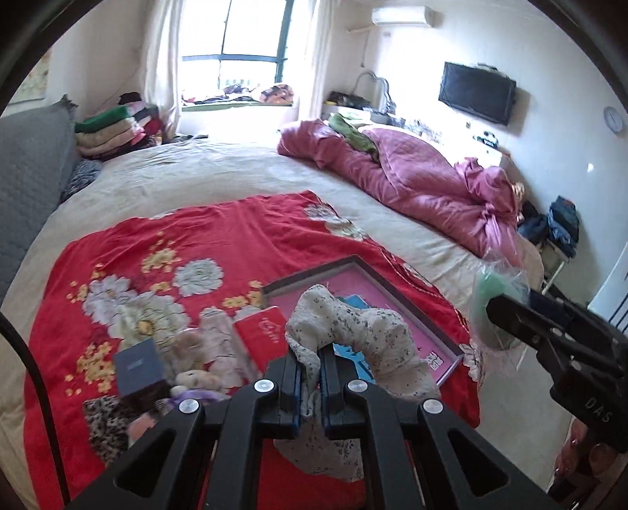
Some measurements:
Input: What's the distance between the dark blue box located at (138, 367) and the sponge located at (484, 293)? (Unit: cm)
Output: 36.8
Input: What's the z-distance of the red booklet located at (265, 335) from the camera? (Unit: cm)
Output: 27.1
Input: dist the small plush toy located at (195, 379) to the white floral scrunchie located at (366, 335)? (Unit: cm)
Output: 25.6
